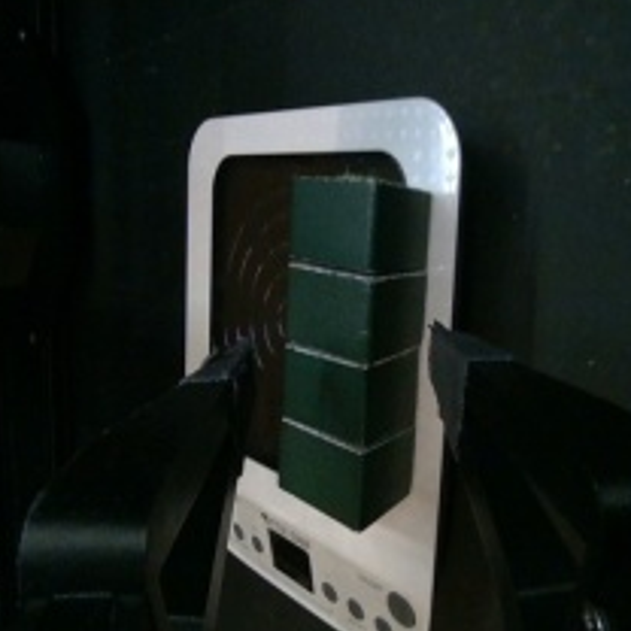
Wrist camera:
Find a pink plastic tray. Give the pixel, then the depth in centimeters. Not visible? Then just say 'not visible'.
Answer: not visible
